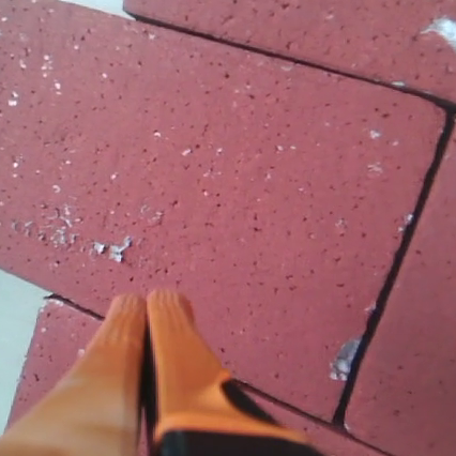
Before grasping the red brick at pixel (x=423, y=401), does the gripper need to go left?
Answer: no
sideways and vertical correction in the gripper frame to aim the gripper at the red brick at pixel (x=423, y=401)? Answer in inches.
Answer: Move the gripper 3.7 in right and 2.3 in down.
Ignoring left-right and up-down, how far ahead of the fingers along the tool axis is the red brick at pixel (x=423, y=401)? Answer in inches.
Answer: 1.6 in more.
